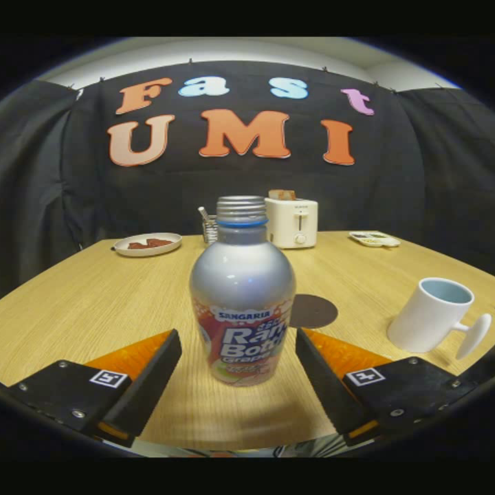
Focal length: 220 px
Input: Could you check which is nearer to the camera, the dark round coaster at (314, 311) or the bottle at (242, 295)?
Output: Out of the dark round coaster at (314, 311) and the bottle at (242, 295), closest to the camera is the bottle.
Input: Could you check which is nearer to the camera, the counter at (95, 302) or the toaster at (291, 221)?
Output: Out of the counter at (95, 302) and the toaster at (291, 221), closest to the camera is the counter.
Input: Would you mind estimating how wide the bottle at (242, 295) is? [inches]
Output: A gripper closing on the bottle at (242, 295) needs an opening of about 2.3 in.
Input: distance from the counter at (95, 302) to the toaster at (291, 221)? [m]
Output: The distance from the counter at (95, 302) to the toaster at (291, 221) is 0.452 m.
